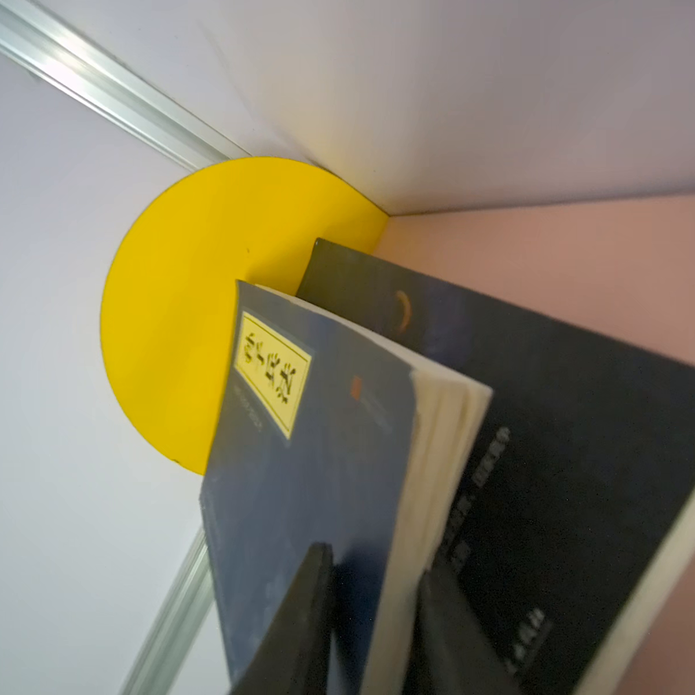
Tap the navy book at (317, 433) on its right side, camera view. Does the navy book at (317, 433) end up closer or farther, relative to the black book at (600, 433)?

farther

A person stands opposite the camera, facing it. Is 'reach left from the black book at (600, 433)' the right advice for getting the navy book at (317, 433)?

no

